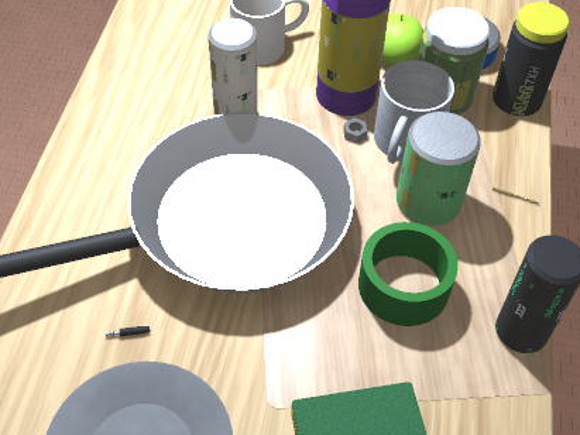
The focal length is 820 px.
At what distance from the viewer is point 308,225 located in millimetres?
899

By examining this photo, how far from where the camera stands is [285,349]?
81.1 centimetres

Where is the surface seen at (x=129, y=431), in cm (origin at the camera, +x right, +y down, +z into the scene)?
(-14.8, 19.7, 75.4)

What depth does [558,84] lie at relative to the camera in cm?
209.4

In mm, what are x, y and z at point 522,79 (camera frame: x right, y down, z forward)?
(271, -160, 958)

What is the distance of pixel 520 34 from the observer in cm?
92.7

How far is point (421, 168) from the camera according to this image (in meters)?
0.84

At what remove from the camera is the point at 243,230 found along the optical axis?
892 millimetres

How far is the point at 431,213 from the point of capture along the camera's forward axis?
88.5 cm

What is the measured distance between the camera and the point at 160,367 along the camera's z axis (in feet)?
2.55

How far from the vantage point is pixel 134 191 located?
0.88 meters

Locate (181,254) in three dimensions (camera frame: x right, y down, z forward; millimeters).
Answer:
(-116, 40, 872)
